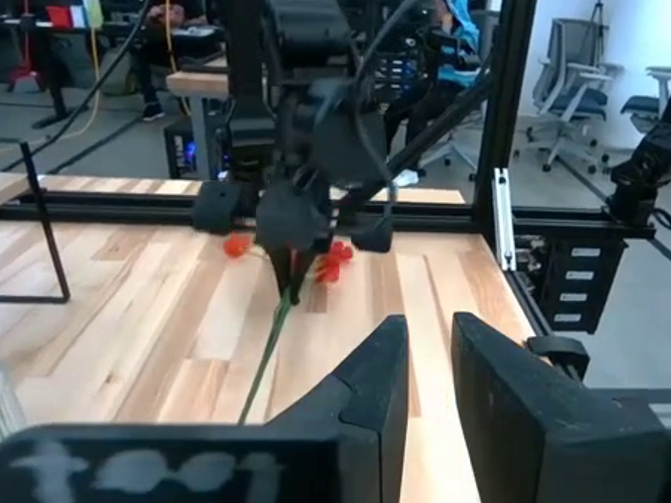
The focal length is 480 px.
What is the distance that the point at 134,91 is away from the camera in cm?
450.2

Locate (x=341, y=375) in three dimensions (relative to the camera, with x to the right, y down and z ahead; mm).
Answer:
(1, 19, 75)

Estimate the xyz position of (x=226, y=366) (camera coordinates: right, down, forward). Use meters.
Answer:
(-0.102, 0.110, 0.473)

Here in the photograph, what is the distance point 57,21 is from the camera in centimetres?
393.7

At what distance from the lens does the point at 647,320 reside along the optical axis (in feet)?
6.449

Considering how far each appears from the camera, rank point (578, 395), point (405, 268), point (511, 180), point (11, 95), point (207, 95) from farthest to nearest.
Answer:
point (11, 95) → point (511, 180) → point (207, 95) → point (405, 268) → point (578, 395)

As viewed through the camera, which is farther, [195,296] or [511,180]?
[511,180]

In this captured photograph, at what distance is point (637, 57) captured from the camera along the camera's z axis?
345.1 centimetres

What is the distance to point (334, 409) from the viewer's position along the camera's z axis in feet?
0.208

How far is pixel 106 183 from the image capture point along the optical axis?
34.95 inches

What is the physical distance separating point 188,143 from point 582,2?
10.673 feet

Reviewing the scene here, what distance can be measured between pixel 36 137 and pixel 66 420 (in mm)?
4078

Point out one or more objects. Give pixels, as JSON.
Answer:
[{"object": "long bare stem", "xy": [268, 350]}, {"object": "blossoms", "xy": [335, 258]}]

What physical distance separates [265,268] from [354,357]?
563 millimetres

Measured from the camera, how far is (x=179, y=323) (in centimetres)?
53.3

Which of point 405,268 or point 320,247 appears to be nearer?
point 320,247

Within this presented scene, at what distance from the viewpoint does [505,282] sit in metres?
0.608

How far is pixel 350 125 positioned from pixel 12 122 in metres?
4.687
